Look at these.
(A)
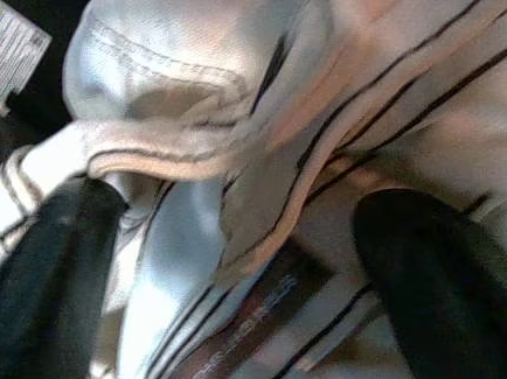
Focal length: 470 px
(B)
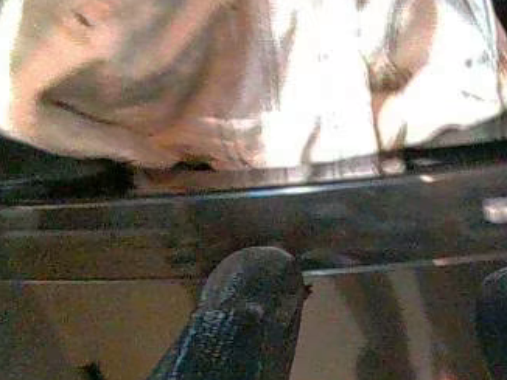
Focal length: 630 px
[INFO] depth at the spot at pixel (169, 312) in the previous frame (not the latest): 0.116 meters
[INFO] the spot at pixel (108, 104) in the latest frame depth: 0.376 meters
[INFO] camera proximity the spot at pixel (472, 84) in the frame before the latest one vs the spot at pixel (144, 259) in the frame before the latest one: the spot at pixel (472, 84) in the frame before the latest one
